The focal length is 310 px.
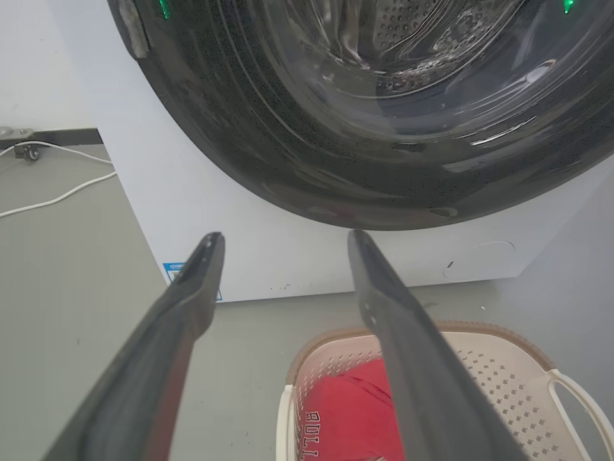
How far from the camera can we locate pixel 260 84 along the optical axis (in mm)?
252

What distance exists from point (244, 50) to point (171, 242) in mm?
260

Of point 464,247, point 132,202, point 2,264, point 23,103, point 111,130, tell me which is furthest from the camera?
point 23,103

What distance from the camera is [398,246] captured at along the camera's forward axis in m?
0.465

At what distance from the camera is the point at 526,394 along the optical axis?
37.4 cm

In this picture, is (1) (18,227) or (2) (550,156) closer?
(2) (550,156)

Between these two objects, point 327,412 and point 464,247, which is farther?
point 464,247

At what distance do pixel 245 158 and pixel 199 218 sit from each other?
0.124 meters

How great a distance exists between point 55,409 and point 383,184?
0.549 meters

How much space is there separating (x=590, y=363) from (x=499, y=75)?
1.568ft

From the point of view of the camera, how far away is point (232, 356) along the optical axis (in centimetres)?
49.2

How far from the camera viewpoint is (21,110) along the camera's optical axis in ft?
2.679

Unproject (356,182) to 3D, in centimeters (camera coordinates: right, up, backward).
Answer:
(5.1, 5.0, -32.6)

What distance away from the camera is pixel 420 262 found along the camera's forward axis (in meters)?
0.504

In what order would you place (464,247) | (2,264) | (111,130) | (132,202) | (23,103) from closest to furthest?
1. (111,130)
2. (132,202)
3. (464,247)
4. (2,264)
5. (23,103)

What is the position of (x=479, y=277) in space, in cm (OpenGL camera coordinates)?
(30.4, -8.3, -56.7)

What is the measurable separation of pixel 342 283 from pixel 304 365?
18.9 centimetres

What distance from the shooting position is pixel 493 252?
51.2 centimetres

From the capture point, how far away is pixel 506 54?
0.978 ft

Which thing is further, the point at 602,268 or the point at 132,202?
the point at 602,268

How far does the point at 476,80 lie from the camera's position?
1.023ft

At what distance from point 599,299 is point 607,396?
0.183 meters

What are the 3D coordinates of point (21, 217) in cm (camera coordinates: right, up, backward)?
(-67.3, 3.0, -69.3)
